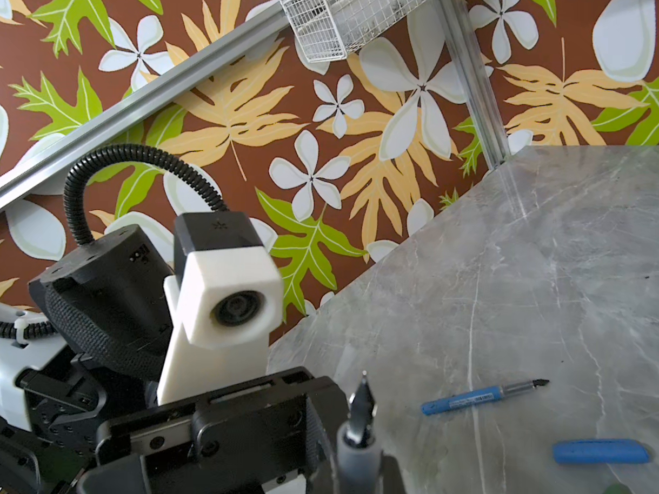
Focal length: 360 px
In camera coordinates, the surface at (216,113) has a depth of 23.9 inches.
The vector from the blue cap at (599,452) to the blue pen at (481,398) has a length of 4.0 inches.
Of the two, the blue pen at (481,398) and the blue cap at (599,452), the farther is the blue pen.
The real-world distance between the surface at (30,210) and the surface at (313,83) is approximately 18.4 inches.
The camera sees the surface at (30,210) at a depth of 21.9 inches.
